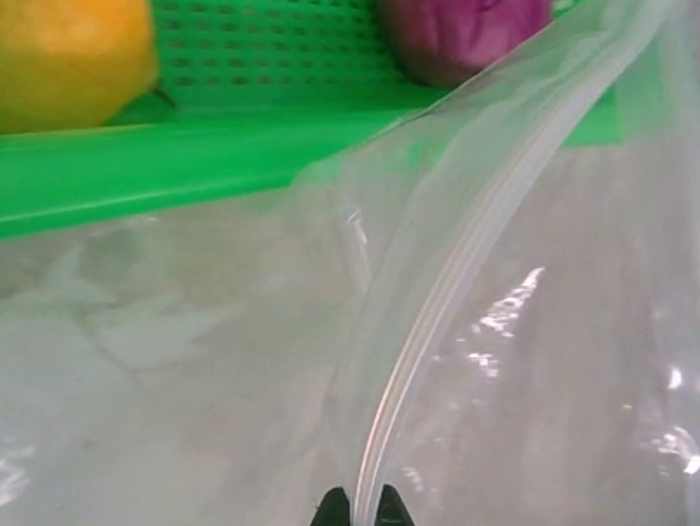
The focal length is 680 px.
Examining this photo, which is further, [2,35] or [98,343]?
[98,343]

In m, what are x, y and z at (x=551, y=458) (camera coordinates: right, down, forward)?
(0.116, 0.113, 0.388)

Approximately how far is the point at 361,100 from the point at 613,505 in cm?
31.1

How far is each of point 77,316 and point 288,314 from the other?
83 millimetres

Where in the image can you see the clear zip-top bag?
(110, 443)

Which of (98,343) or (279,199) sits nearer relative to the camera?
(98,343)

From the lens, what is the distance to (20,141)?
0.392 ft

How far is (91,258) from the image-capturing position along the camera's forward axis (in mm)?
217

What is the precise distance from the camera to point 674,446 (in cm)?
50.2

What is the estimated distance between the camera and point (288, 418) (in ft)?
0.866

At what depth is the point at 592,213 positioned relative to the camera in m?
0.448

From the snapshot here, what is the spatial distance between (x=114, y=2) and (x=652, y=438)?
17.82 inches

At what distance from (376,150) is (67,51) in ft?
0.255

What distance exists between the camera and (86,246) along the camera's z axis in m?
0.217

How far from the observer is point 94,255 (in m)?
0.218

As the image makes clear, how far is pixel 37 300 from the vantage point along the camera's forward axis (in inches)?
8.06

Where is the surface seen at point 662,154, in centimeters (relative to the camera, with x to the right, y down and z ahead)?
(24.6, -8.5, 53.6)

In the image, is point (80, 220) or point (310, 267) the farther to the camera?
point (310, 267)
